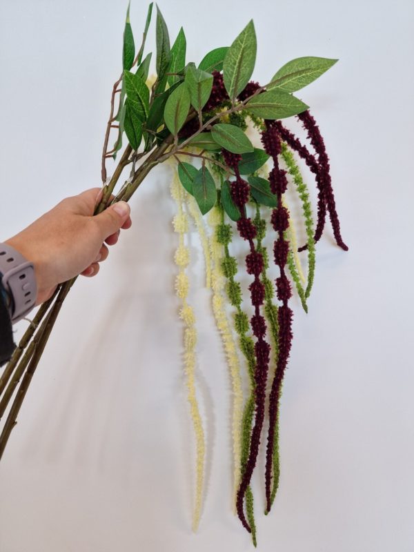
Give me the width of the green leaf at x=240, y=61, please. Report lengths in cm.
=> About 3.2 cm.
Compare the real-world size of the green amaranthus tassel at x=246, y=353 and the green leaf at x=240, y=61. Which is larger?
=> the green amaranthus tassel
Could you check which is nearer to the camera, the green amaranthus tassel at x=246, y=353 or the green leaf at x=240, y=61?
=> The green leaf is closer to the camera.
